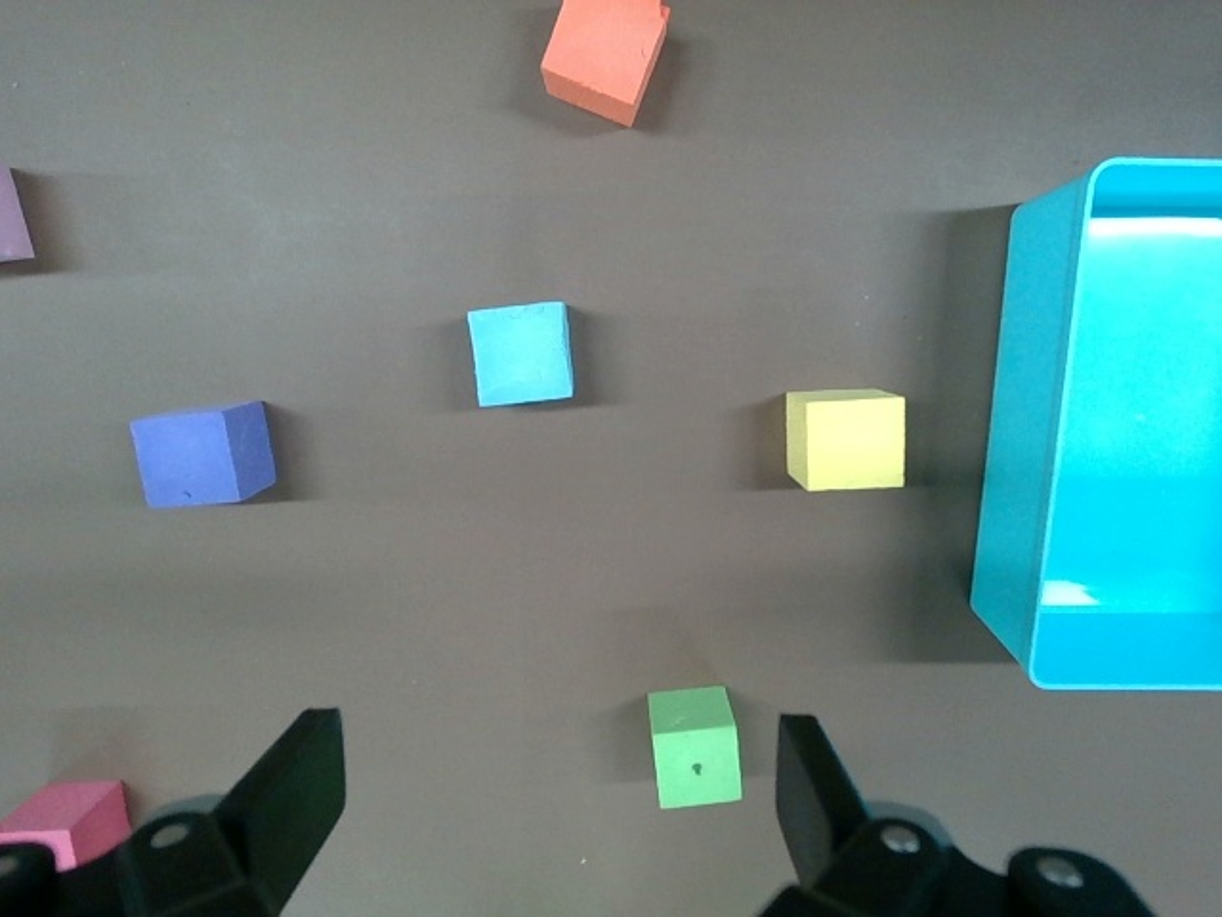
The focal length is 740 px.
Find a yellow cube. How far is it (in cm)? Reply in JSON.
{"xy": [842, 434], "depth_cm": 48.2}
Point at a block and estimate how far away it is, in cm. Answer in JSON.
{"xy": [201, 457], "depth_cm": 47.7}
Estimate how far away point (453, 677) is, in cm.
57.7
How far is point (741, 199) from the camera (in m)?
0.510
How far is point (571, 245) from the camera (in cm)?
51.5
